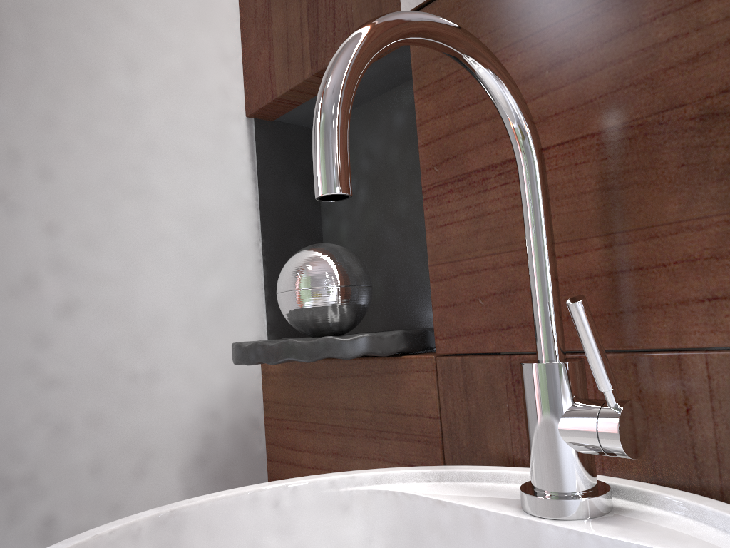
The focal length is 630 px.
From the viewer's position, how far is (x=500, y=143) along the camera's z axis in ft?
1.68

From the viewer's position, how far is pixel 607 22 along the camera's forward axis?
0.44 meters

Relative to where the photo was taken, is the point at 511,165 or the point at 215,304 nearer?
the point at 511,165

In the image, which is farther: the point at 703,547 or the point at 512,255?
the point at 512,255

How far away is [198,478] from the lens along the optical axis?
0.74 m

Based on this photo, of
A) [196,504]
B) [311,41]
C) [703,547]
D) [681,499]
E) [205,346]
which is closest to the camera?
[703,547]

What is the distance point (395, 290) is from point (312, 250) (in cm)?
16

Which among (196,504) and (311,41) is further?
(311,41)

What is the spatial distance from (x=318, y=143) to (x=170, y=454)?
53cm

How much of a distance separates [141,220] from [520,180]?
476 millimetres

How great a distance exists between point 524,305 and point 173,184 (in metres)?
0.47

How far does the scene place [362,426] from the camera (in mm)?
650

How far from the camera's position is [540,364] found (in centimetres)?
40

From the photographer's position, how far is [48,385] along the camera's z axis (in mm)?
653

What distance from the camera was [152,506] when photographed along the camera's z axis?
0.70m

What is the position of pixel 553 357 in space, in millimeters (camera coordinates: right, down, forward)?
(123, 54, 412)

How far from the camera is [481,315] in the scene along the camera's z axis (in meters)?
0.53

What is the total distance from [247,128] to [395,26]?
522mm

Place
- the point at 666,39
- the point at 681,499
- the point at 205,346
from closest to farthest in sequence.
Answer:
the point at 681,499 → the point at 666,39 → the point at 205,346

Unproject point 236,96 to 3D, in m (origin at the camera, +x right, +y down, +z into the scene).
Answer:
(-0.17, -0.23, 0.83)

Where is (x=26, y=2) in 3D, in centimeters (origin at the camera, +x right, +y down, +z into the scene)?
(-36, -29, 68)

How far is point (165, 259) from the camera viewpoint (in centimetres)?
75

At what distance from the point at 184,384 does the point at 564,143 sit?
0.51 metres
